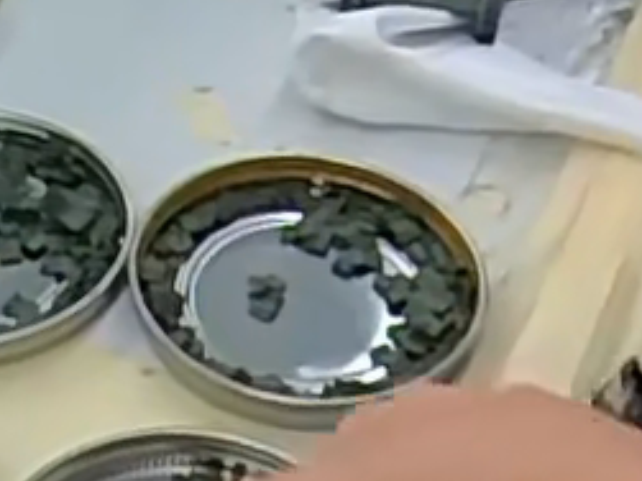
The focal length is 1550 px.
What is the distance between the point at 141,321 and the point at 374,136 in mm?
96

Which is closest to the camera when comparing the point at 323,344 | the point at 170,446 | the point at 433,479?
the point at 433,479

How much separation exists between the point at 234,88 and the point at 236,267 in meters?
0.114

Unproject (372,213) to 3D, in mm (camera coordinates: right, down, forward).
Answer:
(12, -7, 380)

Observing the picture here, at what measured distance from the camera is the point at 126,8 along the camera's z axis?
47.0 cm

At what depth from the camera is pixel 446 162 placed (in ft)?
1.357

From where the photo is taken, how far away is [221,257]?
365mm

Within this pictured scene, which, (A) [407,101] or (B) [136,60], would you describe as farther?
(B) [136,60]

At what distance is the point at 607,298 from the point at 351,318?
0.059 m

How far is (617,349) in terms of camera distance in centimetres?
35.8

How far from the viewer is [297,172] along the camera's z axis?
0.384 m

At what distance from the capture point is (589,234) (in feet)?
1.245

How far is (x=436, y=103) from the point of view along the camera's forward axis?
405mm

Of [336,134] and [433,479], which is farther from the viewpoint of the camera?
[336,134]

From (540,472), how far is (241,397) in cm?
16.3

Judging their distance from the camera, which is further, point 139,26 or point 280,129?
point 139,26

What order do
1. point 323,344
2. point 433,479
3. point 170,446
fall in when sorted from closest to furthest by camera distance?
point 433,479 → point 170,446 → point 323,344

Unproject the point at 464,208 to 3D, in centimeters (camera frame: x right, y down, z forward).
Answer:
(3.5, -0.8, 39.1)

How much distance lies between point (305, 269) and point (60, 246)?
0.058m

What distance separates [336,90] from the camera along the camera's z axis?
40.4cm

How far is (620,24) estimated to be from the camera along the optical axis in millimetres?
451

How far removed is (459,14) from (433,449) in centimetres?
26.9

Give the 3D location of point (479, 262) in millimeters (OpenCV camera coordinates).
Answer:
(37, 5, 373)
